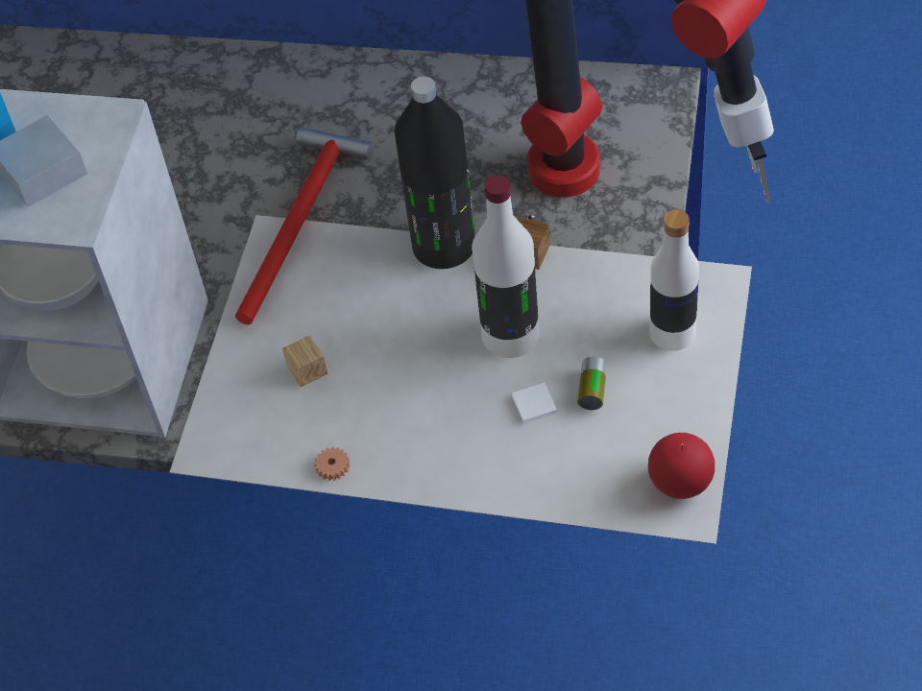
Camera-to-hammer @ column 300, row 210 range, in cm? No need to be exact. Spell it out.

Two hundred fifty centimetres.

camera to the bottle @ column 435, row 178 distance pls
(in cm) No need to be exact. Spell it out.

Two hundred thirty centimetres.

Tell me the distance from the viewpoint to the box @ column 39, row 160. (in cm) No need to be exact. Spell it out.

Two hundred four centimetres.

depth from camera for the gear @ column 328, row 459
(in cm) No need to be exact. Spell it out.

Two hundred twenty-seven centimetres.

